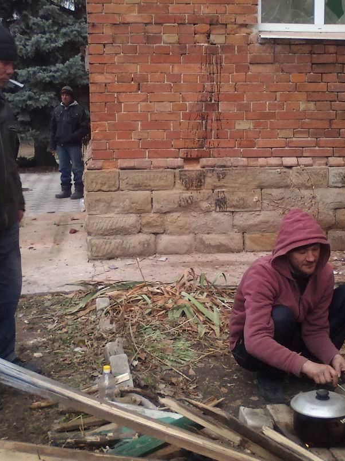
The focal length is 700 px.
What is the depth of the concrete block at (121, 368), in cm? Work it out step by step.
Opposite edges: (117, 354), (125, 387)
Actual span ~ 21.5 cm
Span in pixels = sqrt((125 - 117)**2 + (387 - 354)**2) = 34 px
Distance from the camera = focal length * actual span / span in pixels = 700 * 21.5 / 34 = 442.6 cm
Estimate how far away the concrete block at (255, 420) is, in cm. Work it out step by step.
Opposite edges: (237, 418), (273, 422)
Actual span ~ 19.1 cm
Span in pixels = sqrt((273 - 237)**2 + (422 - 418)**2) = 36 px
Distance from the camera = focal length * actual span / span in pixels = 700 * 19.1 / 36 = 371.4 cm
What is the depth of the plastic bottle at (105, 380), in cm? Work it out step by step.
Opposite edges: (105, 364), (107, 400)
Actual span ~ 20.5 cm
Span in pixels = sqrt((107 - 105)**2 + (400 - 364)**2) = 36 px
Distance from the camera = focal length * actual span / span in pixels = 700 * 20.5 / 36 = 398.6 cm
